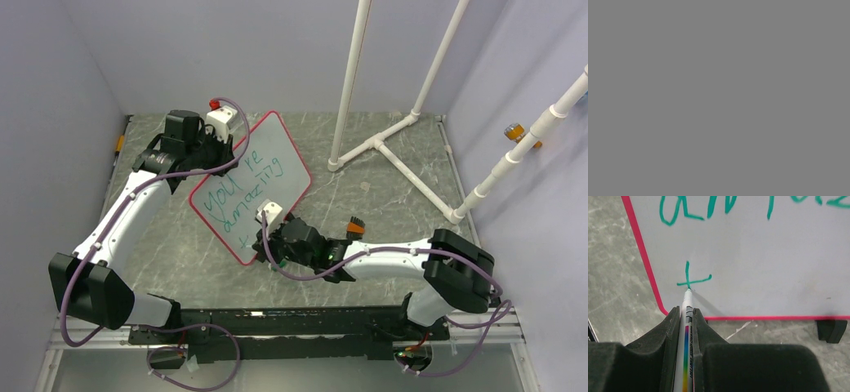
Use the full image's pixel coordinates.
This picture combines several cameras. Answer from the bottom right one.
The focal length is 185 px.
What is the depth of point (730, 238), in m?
0.156
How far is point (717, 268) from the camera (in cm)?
17.8
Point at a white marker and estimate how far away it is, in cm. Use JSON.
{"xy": [685, 333], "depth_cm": 11.5}
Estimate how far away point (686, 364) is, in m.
0.093
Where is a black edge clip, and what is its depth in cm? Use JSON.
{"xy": [831, 329], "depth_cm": 20.4}
